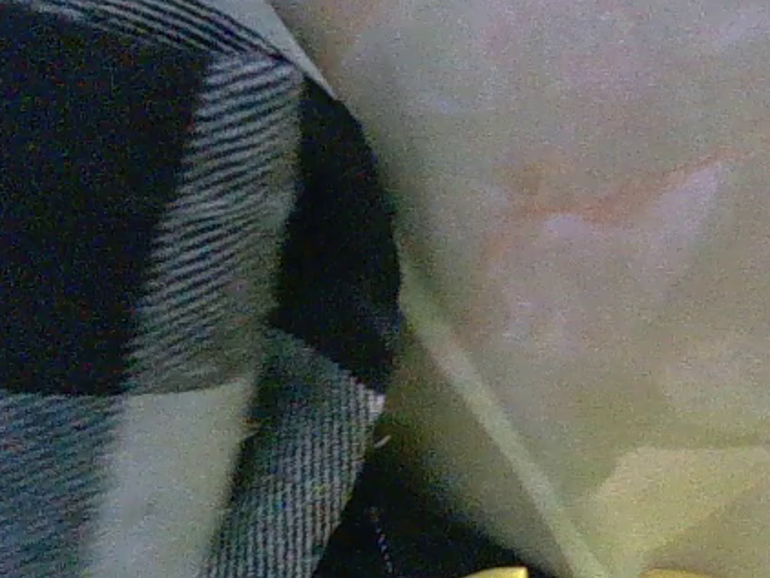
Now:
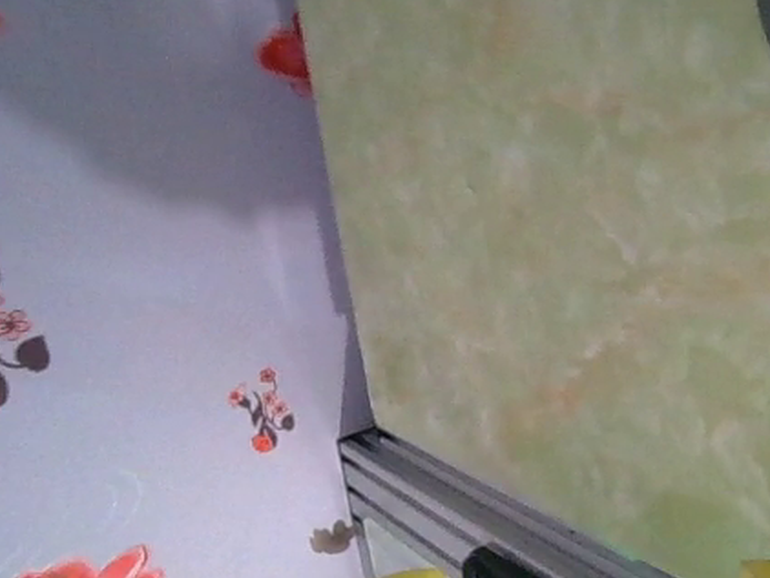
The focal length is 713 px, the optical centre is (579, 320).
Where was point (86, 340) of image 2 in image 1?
out of view
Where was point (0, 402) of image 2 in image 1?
out of view
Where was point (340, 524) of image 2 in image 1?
out of view
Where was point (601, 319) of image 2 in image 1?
out of view
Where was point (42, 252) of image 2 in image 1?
out of view
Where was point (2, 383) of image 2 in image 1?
out of view
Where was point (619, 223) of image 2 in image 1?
out of view
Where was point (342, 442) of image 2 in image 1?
out of view
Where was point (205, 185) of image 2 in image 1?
out of view
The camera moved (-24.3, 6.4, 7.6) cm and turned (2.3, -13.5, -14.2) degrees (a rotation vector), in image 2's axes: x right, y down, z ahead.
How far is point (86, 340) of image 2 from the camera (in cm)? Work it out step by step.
Match in image 1: out of view, so can't triangulate
Estimated depth ≈ 49.4 cm
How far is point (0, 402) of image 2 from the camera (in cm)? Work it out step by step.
Match in image 1: out of view, so can't triangulate
Estimated depth ≈ 46.7 cm
